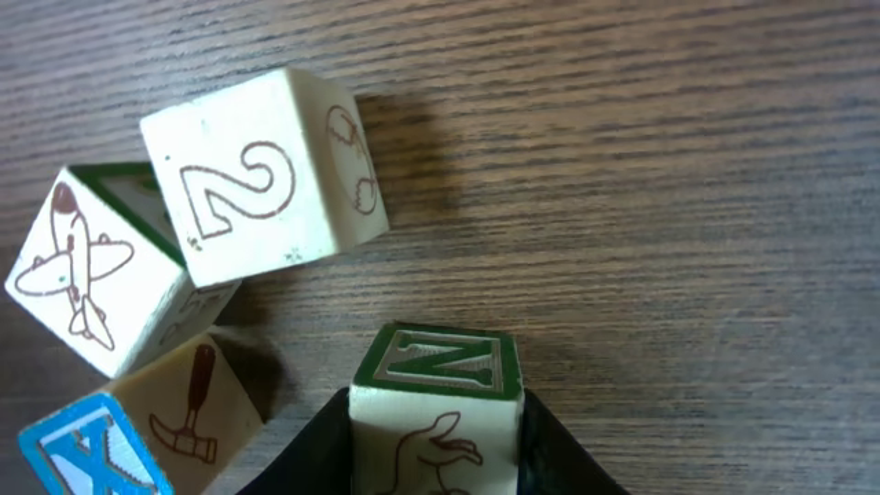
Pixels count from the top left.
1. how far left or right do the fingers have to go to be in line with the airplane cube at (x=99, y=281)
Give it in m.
0.061 left
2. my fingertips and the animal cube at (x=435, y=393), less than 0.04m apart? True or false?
True.
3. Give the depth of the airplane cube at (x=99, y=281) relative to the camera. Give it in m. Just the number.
0.080
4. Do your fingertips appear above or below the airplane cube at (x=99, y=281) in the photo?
Below.
